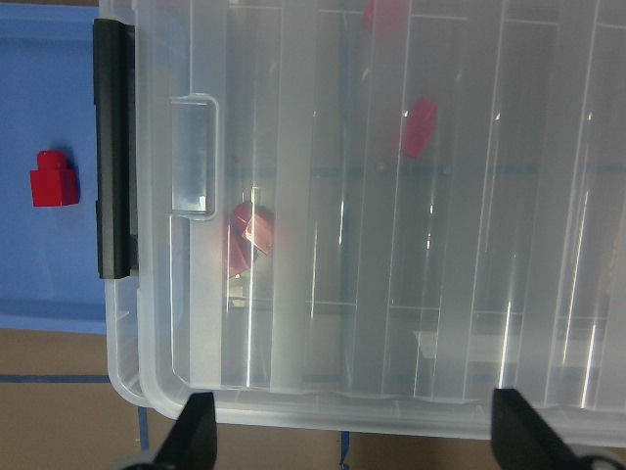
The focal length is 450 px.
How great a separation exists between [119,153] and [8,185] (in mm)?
281

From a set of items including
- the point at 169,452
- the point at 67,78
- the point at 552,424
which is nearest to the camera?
the point at 169,452

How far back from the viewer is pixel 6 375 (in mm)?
527

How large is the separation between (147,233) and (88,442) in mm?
377

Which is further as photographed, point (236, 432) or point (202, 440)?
point (236, 432)

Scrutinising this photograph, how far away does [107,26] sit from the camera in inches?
11.30

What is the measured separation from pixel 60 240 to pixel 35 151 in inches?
3.87

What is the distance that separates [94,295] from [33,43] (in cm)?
27.1

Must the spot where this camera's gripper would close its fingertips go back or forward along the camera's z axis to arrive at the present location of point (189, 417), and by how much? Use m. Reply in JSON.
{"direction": "back", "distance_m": 0.033}

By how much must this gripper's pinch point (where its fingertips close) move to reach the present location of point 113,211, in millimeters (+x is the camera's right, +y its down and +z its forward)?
(-146, -74, 141)

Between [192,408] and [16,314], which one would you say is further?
[16,314]

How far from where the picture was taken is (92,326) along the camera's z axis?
495 millimetres

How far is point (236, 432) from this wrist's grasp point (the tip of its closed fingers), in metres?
0.422

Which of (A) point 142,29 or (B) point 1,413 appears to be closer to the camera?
(A) point 142,29

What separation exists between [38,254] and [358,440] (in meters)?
0.419

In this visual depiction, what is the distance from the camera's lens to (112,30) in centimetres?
28.8

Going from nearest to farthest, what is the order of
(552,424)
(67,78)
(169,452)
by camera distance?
(169,452), (552,424), (67,78)

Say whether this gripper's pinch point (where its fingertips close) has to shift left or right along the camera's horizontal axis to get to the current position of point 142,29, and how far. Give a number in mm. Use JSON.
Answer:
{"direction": "left", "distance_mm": 124}

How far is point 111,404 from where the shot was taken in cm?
53.0

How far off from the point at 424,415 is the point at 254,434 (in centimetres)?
30.1

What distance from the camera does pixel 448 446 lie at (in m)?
0.526

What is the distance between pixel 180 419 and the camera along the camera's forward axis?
0.412 ft

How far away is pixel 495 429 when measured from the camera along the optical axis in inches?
5.63

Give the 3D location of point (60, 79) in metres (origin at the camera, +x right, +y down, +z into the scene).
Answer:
(-0.265, -0.163, 0.470)

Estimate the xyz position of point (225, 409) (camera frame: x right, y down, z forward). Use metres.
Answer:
(-0.060, 0.115, 0.303)

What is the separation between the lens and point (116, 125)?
29.6cm

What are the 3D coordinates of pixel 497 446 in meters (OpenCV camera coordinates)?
(0.057, 0.065, 0.142)
